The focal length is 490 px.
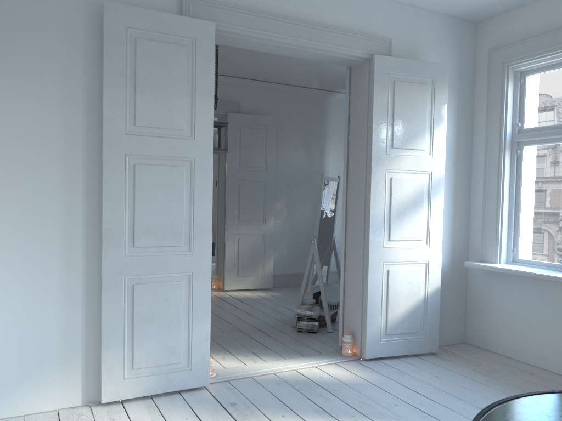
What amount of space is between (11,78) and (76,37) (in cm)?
42

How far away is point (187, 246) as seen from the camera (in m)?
3.06

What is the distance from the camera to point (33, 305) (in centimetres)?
273

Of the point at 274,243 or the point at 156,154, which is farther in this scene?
the point at 274,243

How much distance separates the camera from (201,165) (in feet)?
10.1

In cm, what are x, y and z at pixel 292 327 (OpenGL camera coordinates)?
(11, -105, -471)

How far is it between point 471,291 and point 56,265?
3.34 meters

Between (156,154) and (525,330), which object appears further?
(525,330)

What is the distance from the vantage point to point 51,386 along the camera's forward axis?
2791mm

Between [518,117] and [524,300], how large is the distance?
147 centimetres

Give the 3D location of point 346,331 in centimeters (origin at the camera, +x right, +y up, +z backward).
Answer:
(54, -92, -399)

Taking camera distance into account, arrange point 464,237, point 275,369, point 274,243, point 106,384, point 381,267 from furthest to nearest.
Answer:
point 274,243 > point 464,237 > point 381,267 > point 275,369 > point 106,384

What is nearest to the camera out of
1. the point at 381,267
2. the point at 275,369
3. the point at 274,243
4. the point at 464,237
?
the point at 275,369

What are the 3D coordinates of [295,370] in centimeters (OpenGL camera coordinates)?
(11, -110, -353)

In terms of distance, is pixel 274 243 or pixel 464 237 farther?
pixel 274 243

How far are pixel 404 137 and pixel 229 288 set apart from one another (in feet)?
11.5

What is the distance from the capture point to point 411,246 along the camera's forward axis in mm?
3847

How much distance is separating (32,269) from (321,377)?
78.3 inches

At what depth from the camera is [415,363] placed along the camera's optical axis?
3743mm

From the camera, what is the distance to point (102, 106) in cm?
279

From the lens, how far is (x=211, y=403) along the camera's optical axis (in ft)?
9.64

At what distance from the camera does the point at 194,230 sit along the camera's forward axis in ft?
10.1

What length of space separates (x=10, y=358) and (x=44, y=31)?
1.82 m
